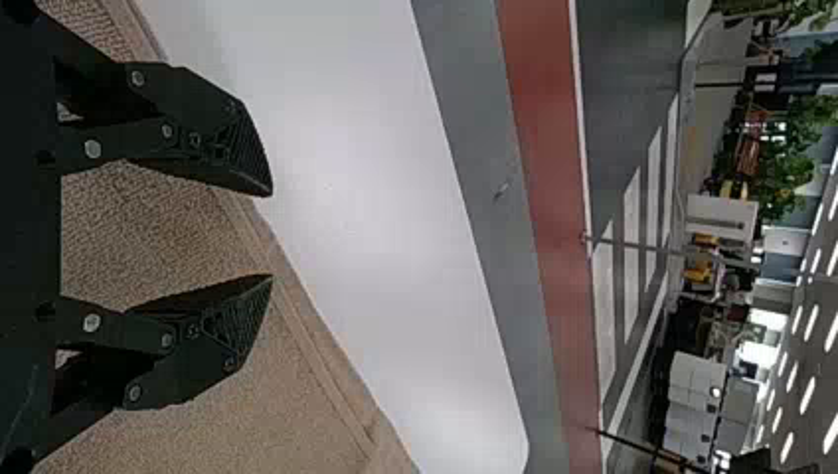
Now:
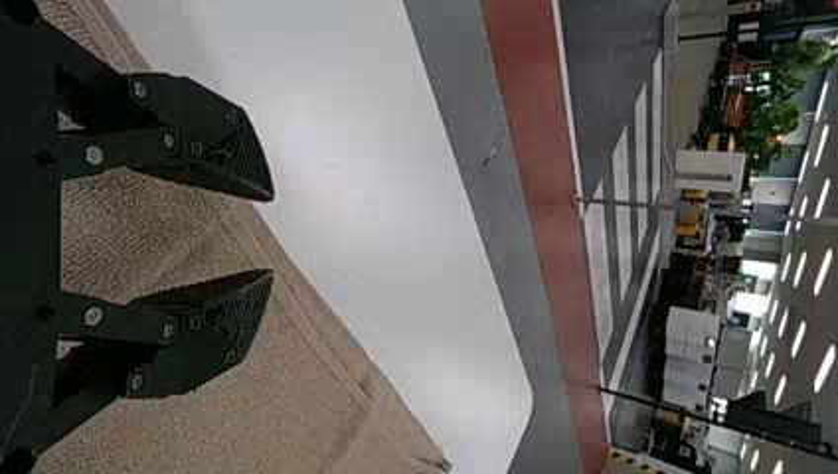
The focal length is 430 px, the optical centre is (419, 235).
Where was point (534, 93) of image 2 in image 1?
[549, 131]
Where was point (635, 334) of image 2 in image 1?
[638, 377]
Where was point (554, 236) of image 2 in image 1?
[560, 272]
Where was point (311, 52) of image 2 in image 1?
[337, 111]
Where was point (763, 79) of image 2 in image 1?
[779, 130]
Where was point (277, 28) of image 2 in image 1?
[308, 90]
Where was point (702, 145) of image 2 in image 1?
[715, 191]
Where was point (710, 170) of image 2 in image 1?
[722, 217]
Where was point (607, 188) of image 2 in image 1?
[617, 229]
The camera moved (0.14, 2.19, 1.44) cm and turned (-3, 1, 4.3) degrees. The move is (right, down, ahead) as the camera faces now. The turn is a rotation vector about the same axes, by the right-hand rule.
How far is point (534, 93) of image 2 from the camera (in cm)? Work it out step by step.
In image 1: (549, 131)
Lens distortion: small
Without the rotation = (549, 131) rotated by (3, -1, -4.3) degrees = (534, 98)
Parallax in y = 98 - 93 = 5 px, too small to triangulate
Depth ~ 247.8 cm
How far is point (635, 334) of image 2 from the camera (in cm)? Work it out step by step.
In image 1: (638, 377)
Lens distortion: small
Without the rotation = (638, 377) rotated by (3, -1, -4.3) degrees = (634, 335)
Parallax in x = 634 - 635 = -1 px, too small to triangulate
Depth ~ 632.6 cm
